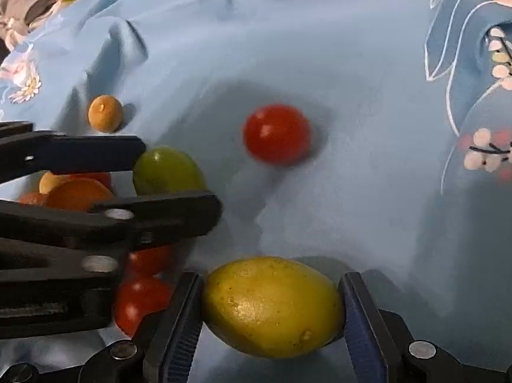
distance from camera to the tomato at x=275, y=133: 0.157 m
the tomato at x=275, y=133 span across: 0.030 m
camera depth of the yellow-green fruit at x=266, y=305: 0.101 m
